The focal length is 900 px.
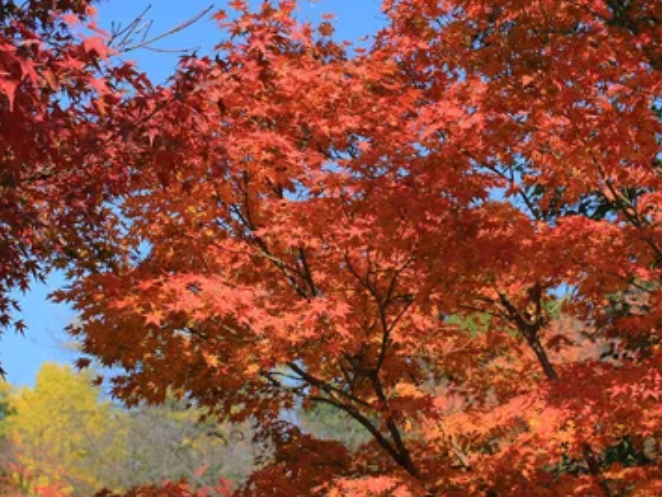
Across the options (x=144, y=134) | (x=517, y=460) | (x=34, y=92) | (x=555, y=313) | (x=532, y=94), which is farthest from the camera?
(x=555, y=313)

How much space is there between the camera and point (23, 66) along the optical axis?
340 cm

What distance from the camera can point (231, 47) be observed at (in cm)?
779

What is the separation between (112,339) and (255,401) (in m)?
1.61

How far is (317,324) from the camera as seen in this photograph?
6.78 meters

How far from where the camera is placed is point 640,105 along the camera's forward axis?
18.0 feet

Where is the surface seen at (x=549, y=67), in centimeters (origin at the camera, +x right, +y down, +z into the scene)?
(143, -118, 586)

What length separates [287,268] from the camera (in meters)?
7.80

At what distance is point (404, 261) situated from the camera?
7372 millimetres

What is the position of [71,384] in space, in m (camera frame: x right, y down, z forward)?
(-13.72, 7.19, 47.52)

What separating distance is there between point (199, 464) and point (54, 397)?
2043cm

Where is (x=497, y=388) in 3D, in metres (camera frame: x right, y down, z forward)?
(1.62, 1.35, 8.64)

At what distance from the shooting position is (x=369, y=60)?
839 cm

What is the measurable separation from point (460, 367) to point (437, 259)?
2218 mm

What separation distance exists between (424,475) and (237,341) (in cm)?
190

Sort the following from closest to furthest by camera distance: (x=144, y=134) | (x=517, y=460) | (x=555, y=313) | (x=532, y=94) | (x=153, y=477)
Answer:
1. (x=144, y=134)
2. (x=532, y=94)
3. (x=517, y=460)
4. (x=555, y=313)
5. (x=153, y=477)

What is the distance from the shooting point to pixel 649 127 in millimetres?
5451

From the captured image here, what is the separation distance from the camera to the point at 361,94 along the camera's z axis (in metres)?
7.76

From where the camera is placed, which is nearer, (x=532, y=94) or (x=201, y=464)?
(x=532, y=94)

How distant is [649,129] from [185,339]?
3929mm

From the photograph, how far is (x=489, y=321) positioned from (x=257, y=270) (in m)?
2.40

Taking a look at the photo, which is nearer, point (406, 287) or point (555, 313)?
point (406, 287)
